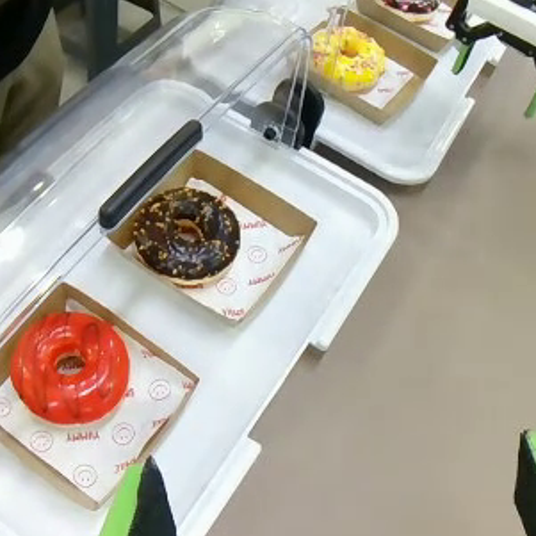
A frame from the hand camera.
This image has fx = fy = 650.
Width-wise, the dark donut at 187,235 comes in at 9.1 centimetres.
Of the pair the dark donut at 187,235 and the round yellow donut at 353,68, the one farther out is the round yellow donut.
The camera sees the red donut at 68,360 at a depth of 47.7 centimetres.
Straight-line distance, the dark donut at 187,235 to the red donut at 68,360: 14.9 centimetres.
